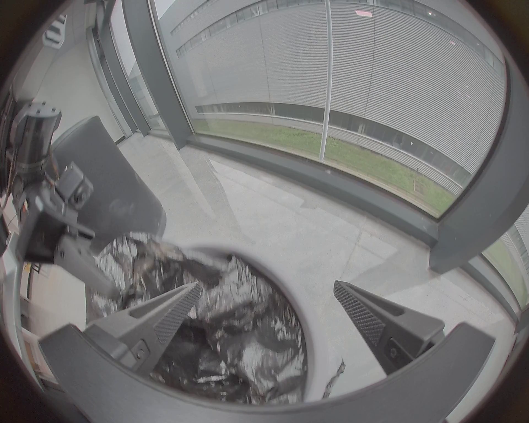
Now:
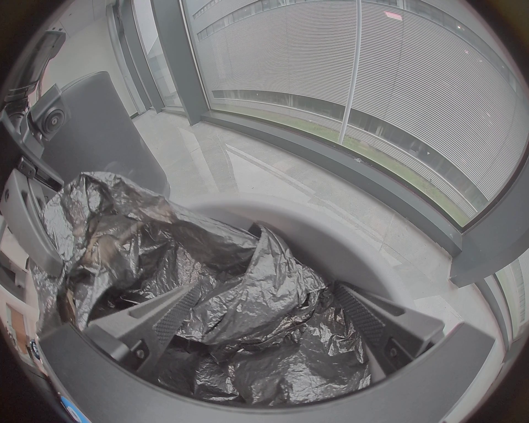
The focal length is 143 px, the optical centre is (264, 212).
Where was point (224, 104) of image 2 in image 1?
[207, 127]
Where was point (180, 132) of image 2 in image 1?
[168, 157]
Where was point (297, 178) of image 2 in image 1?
[276, 194]
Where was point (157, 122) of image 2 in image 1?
[145, 146]
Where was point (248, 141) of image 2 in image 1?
[232, 163]
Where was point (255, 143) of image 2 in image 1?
[238, 165]
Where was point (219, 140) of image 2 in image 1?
[206, 163]
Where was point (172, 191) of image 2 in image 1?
[168, 217]
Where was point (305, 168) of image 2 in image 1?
[284, 185]
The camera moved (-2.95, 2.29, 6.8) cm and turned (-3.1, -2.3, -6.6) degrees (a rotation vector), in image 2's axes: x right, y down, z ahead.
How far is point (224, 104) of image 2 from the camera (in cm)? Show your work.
In image 1: (207, 127)
Lens distortion: too large to triangulate
Depth by eye ≈ 69.6 cm
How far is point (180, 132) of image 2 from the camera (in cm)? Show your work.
In image 1: (168, 157)
Lens distortion: too large to triangulate
Depth by eye ≈ 78.9 cm
